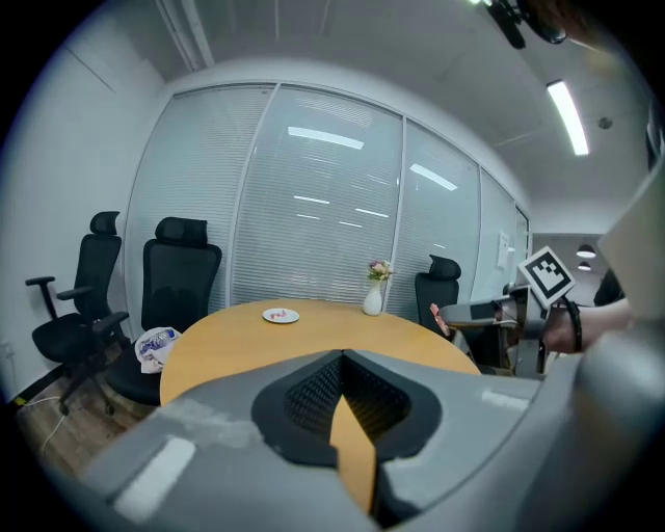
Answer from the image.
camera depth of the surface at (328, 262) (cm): 101.9
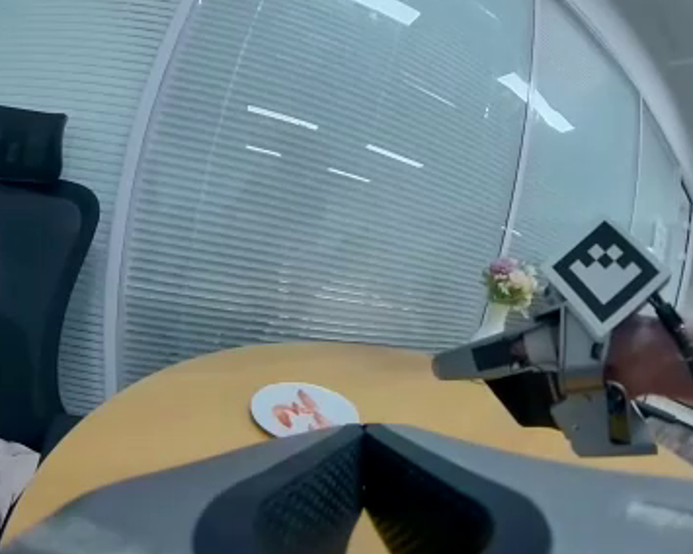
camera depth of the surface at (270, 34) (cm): 59.0
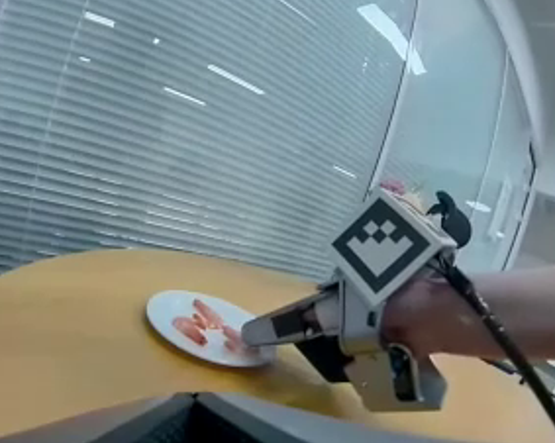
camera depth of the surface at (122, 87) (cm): 49.4
